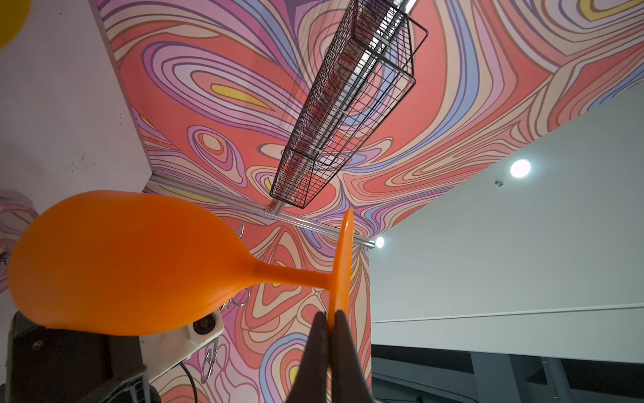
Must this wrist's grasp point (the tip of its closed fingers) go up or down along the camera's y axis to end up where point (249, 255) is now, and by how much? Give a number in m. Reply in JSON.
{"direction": "up", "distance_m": 0.020}

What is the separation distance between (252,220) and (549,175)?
177.6 cm

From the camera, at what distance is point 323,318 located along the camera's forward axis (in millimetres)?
87

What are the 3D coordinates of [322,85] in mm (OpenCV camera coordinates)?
(-3, -235, 498)

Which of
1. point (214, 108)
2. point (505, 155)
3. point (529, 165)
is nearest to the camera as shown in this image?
point (214, 108)

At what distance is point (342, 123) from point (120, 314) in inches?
21.60

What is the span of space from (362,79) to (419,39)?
11.8 centimetres

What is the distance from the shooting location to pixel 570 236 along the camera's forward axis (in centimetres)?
124.7

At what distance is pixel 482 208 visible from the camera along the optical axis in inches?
67.39

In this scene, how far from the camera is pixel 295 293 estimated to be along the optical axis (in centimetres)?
86.6

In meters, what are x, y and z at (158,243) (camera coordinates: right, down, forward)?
(-0.084, 0.021, 0.114)

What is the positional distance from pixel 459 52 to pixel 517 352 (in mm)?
1734

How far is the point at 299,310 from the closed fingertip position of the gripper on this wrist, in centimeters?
83.1

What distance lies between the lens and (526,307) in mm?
1358

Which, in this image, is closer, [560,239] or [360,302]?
[360,302]

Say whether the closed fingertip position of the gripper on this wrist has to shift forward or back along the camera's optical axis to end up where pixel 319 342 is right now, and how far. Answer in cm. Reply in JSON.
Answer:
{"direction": "back", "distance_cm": 1.9}

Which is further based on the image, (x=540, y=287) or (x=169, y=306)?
(x=540, y=287)

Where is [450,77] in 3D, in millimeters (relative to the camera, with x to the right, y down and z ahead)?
(260, -232, 462)

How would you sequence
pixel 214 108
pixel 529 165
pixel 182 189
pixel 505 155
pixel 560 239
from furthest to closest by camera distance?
pixel 529 165 → pixel 560 239 → pixel 182 189 → pixel 505 155 → pixel 214 108

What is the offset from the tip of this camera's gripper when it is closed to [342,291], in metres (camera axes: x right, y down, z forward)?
(0.009, -0.012, 0.007)

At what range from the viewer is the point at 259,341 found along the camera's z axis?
75.2 centimetres

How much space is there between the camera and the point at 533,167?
1.491 meters

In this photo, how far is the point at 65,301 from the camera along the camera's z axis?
4.41 inches

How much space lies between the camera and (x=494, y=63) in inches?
16.98

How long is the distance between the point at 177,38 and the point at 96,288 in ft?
1.651

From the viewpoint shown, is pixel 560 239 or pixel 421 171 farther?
pixel 560 239

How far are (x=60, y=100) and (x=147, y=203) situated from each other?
440mm
